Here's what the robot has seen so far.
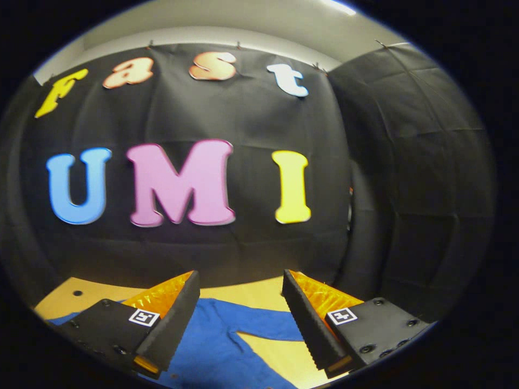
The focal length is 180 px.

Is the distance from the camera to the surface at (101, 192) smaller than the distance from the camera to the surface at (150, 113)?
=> Yep
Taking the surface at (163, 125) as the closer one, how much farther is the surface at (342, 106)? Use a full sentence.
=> From the viewpoint, the surface at (342, 106) is farther than the surface at (163, 125) by approximately 0.37 meters.
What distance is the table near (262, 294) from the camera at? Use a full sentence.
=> The table near (262, 294) is at a depth of 0.55 meters.
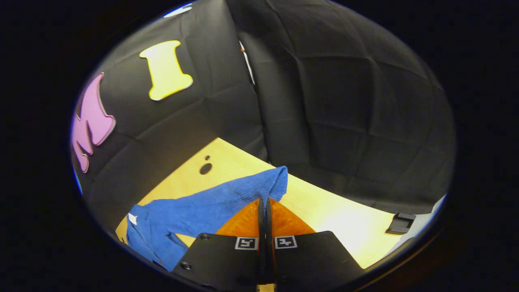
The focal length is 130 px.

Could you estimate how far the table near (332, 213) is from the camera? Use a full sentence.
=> The depth of the table near (332, 213) is 0.20 meters.
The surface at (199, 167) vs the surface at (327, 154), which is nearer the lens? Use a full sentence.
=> Of the surface at (199, 167) and the surface at (327, 154), the lower depth value goes to the surface at (199, 167).
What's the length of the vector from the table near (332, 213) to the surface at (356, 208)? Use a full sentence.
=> Measured point to point, the table near (332, 213) and the surface at (356, 208) are 0.06 meters apart.
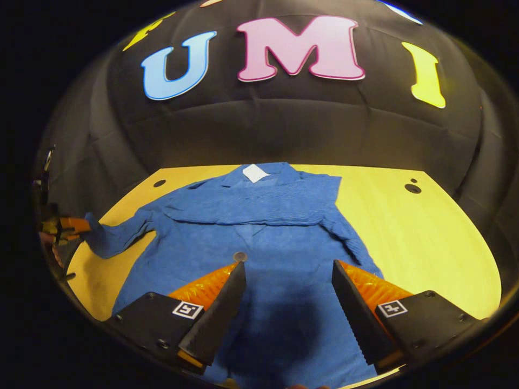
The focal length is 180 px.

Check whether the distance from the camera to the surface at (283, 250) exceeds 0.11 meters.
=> Yep
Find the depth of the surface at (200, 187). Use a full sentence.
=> The camera depth at the surface at (200, 187) is 0.49 meters.
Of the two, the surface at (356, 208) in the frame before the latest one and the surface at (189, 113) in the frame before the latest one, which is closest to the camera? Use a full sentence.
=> When the surface at (356, 208) in the frame before the latest one and the surface at (189, 113) in the frame before the latest one are compared by distance to the camera, the closer is the surface at (356, 208) in the frame before the latest one.
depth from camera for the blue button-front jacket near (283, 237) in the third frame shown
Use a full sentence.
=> Along the camera's viewing axis, the blue button-front jacket near (283, 237) in the third frame shown is 0.28 meters out.
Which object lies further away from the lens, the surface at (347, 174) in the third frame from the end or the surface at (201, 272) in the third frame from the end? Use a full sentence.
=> Of the surface at (347, 174) in the third frame from the end and the surface at (201, 272) in the third frame from the end, the more remote from the camera is the surface at (347, 174) in the third frame from the end.
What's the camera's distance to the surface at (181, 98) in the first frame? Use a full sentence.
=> As far as I can tell, the surface at (181, 98) in the first frame is 0.53 meters from the camera.
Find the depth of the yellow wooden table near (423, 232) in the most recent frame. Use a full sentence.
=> The z-distance from the camera to the yellow wooden table near (423, 232) in the most recent frame is 0.22 meters.
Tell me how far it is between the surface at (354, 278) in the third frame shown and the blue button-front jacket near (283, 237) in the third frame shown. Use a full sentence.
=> From the surface at (354, 278) in the third frame shown to the blue button-front jacket near (283, 237) in the third frame shown it is 0.19 meters.
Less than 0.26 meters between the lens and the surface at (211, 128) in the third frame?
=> Nope
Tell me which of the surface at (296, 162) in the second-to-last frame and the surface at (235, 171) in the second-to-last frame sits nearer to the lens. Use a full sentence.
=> The nearer to the camera, of the surface at (296, 162) in the second-to-last frame and the surface at (235, 171) in the second-to-last frame, is the surface at (235, 171) in the second-to-last frame.
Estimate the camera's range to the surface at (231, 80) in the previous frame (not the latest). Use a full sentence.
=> Seen from the camera, the surface at (231, 80) in the previous frame (not the latest) lies at a depth of 0.52 meters.
